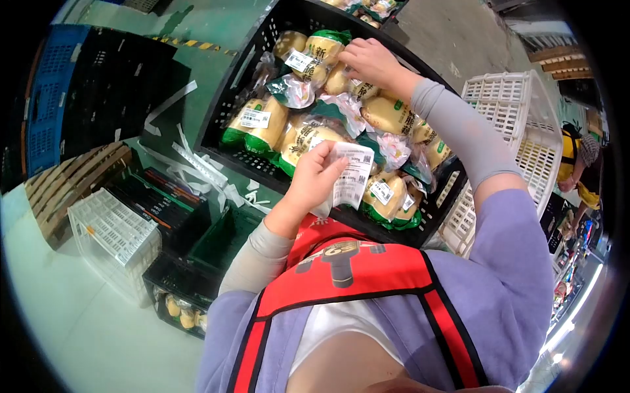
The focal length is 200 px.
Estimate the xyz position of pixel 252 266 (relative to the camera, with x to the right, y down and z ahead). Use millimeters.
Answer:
(-88, 119, 306)

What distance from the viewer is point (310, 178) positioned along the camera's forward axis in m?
0.30

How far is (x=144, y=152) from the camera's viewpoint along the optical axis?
1.16 meters

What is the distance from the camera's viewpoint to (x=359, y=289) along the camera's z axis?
20.0 centimetres

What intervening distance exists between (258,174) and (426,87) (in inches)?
13.78

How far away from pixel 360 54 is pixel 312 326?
0.43 m

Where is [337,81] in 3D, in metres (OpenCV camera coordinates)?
(0.068, -0.252, 0.401)

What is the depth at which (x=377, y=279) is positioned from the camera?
206 millimetres

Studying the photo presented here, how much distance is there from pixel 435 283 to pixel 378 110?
1.198ft

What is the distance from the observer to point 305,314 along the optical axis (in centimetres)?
19.5

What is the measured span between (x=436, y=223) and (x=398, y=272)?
34.2cm

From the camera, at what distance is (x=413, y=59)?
0.992 ft

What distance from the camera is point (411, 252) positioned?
0.24 m

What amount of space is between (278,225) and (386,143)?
11.61 inches

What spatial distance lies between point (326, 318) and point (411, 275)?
0.356 feet

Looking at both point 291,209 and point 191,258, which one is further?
point 191,258

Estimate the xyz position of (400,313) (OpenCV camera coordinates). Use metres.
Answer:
(0.097, 0.126, 0.167)

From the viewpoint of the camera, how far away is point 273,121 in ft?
1.32

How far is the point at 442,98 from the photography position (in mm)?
244
